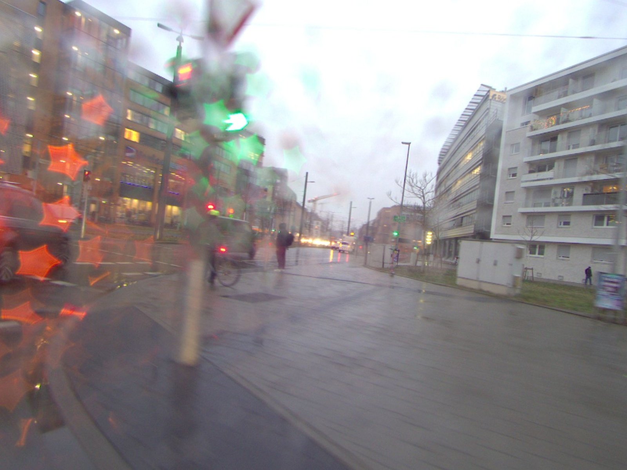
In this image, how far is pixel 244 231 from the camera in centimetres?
1967

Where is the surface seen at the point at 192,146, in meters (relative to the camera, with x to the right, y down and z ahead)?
(-24.45, -17.33, 80.13)

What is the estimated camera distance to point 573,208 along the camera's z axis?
3703cm

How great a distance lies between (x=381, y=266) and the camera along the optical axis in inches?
909

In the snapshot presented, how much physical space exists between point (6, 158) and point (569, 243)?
64351 millimetres

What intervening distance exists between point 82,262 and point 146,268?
1.66 metres

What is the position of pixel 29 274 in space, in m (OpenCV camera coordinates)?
(-6.02, 0.81, 8.41)

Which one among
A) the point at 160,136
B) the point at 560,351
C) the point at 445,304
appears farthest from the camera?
the point at 160,136

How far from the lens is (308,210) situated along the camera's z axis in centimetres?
5526

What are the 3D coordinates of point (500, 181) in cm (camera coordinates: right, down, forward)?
(2283, -624, 4646)

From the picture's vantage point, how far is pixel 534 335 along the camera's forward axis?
23.3ft

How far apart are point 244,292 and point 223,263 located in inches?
42.9

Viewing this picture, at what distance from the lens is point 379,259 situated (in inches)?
908

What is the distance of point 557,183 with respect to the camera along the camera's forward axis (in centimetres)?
3927

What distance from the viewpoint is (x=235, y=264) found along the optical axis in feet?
32.1

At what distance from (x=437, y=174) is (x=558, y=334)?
48.6 ft

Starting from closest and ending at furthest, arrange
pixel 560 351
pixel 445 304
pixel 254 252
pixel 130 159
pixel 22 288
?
pixel 560 351, pixel 22 288, pixel 445 304, pixel 254 252, pixel 130 159

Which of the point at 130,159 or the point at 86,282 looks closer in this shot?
the point at 86,282

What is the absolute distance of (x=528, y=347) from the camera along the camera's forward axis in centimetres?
605

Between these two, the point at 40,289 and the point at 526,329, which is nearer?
the point at 40,289

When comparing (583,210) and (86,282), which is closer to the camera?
(86,282)

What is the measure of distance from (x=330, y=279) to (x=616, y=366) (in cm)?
910

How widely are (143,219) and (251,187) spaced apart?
149 feet
